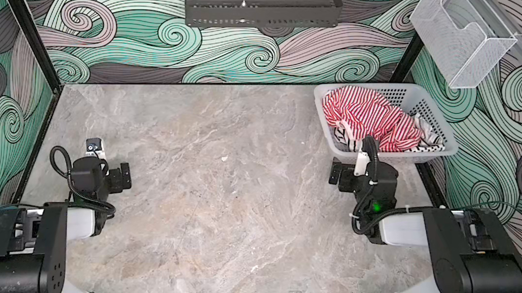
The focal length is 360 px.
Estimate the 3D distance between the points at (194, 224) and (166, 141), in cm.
27.7
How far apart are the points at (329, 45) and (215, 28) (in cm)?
38.1
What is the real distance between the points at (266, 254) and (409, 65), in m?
0.789
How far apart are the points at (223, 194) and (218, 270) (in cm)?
20.3
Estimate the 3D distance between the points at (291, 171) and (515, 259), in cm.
57.9
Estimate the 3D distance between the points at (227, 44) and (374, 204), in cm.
65.0
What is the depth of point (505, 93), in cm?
81.8
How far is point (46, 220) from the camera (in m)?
0.490
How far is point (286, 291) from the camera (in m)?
0.808
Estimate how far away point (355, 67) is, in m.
1.241
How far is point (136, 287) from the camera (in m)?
0.817
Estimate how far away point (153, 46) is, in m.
1.167
